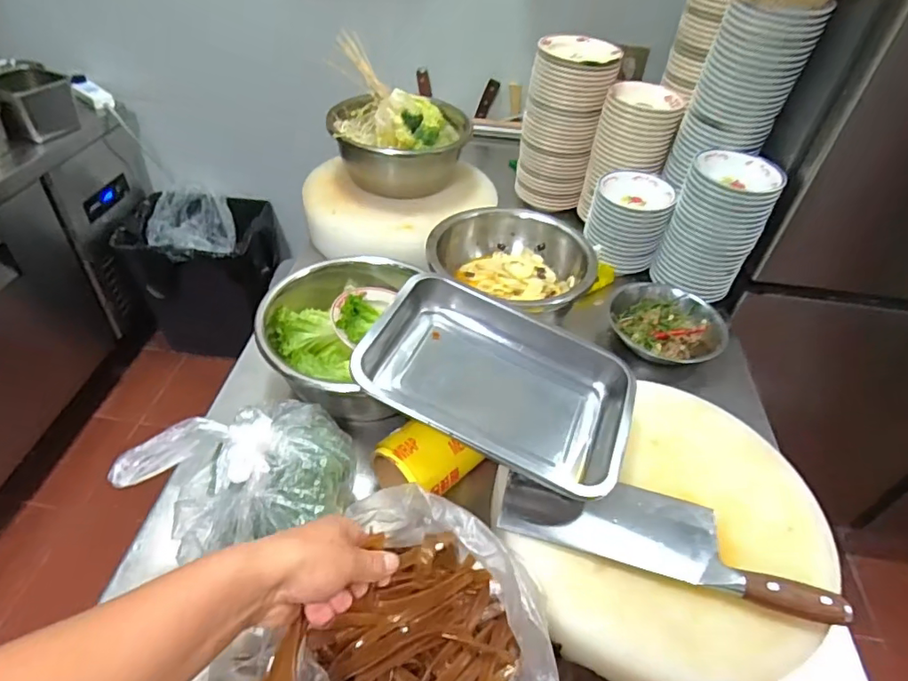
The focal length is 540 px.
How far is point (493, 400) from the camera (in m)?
0.620
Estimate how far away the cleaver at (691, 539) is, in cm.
58.5
